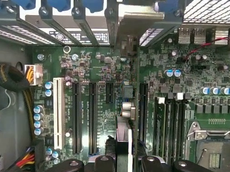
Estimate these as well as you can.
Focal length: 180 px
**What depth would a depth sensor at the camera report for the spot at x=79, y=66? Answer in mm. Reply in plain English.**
It's 221 mm away.

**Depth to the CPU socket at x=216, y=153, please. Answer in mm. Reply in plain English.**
The camera is 227 mm from the CPU socket at x=216, y=153.

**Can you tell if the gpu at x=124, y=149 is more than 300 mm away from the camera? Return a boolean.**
False

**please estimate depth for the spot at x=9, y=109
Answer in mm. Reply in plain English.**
That's 187 mm.

